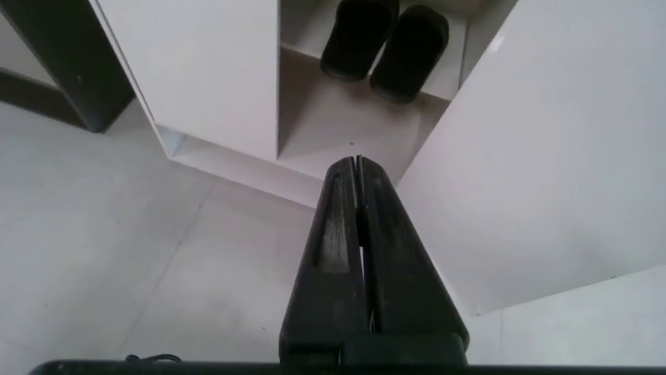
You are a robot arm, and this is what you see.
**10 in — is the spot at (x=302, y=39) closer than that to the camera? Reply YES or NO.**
NO

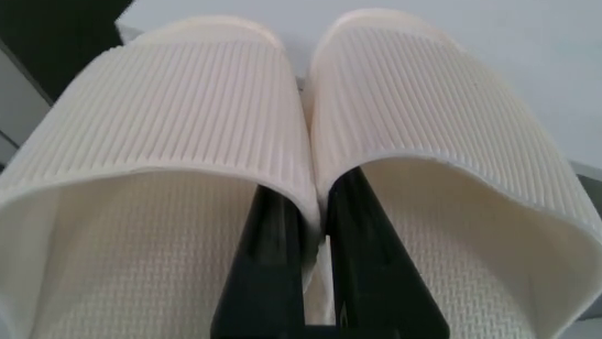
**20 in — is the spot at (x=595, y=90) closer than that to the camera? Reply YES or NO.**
YES

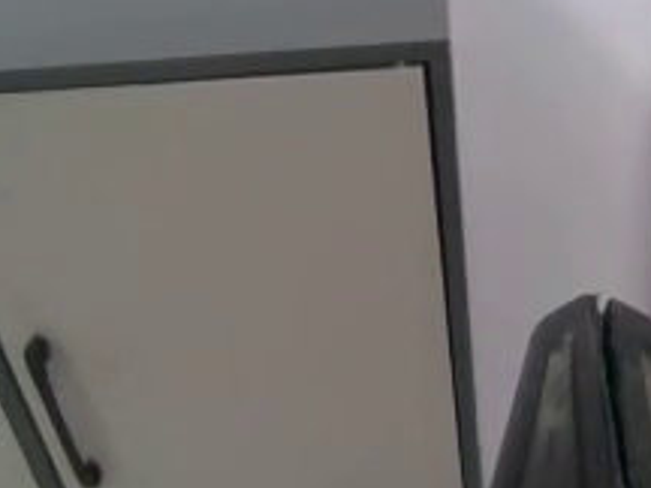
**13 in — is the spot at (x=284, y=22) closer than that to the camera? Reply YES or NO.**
NO

